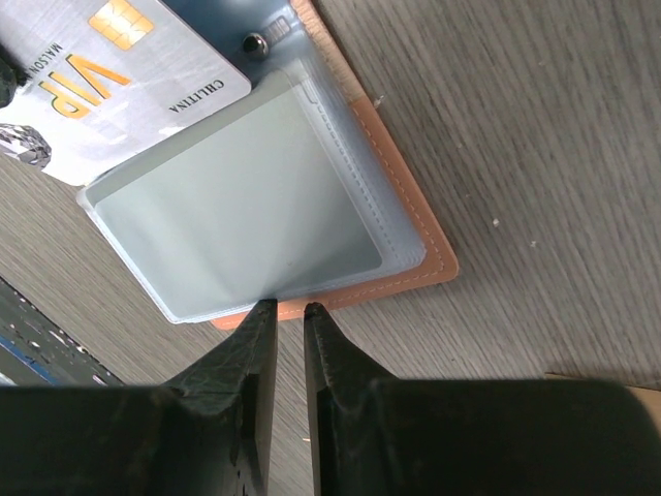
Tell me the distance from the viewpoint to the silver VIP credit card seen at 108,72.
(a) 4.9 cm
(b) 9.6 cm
b
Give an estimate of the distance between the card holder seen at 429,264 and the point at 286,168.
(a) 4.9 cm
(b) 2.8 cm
a
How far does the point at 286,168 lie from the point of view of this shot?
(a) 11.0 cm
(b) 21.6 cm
a
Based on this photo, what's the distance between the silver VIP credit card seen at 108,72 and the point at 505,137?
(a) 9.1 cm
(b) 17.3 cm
a
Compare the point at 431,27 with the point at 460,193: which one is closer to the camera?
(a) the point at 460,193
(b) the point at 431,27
b
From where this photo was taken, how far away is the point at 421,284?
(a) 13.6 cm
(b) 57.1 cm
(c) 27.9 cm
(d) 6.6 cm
a
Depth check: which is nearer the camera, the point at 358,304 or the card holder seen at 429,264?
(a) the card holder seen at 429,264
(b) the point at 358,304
a
